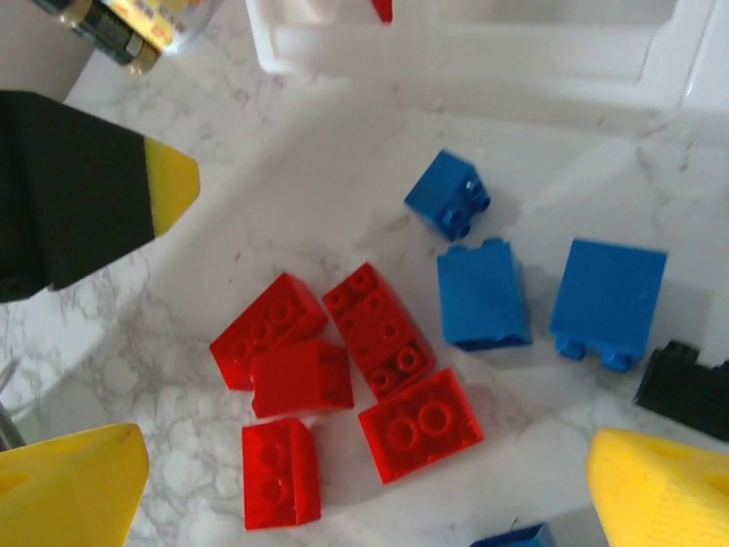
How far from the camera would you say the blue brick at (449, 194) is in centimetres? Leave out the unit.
20.4

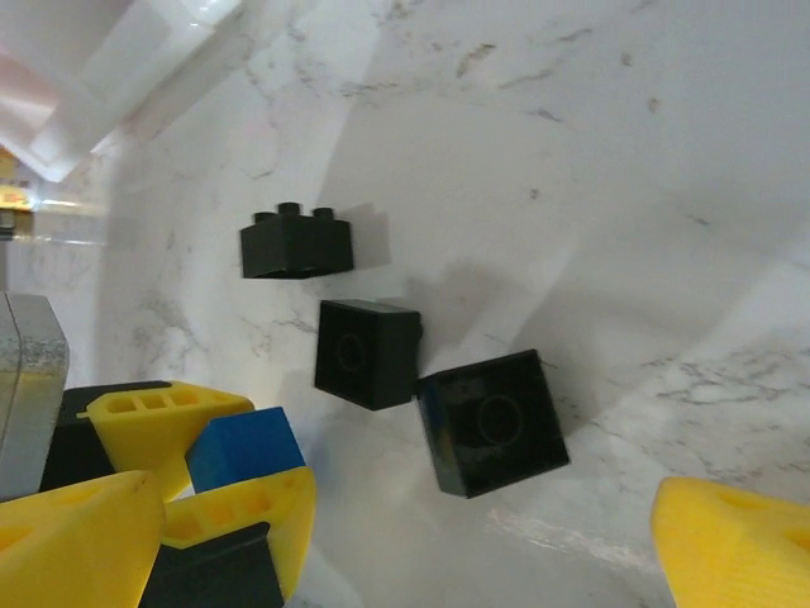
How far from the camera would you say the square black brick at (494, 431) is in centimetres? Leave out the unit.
12.9

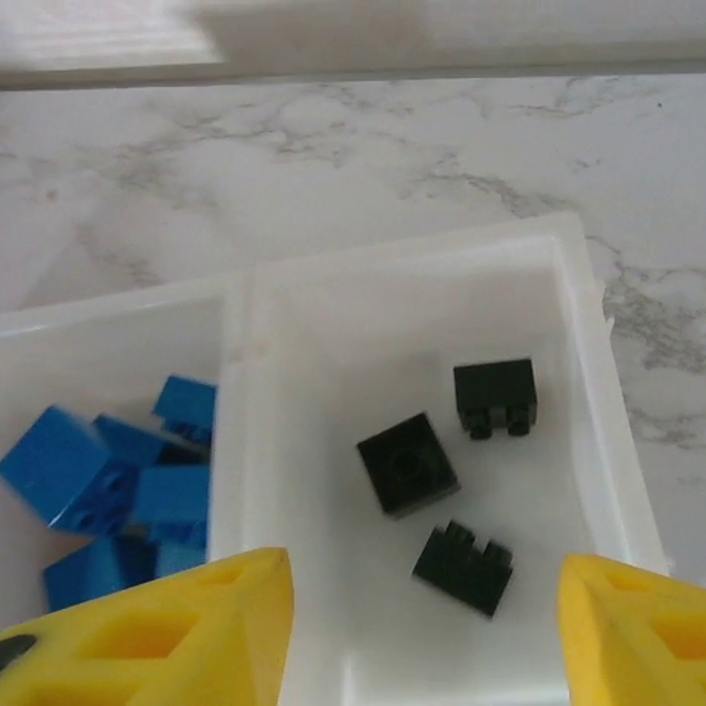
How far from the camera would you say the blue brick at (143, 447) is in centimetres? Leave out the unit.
24.2

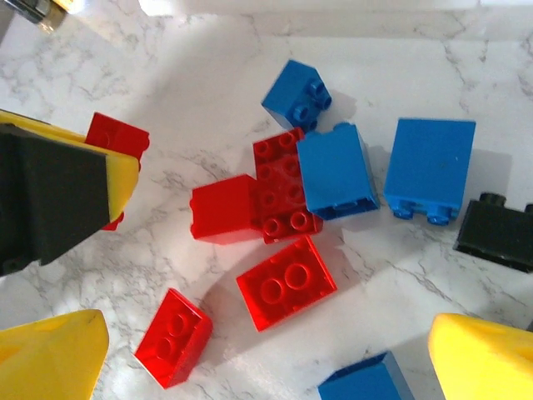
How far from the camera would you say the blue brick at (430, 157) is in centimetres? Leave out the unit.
14.3

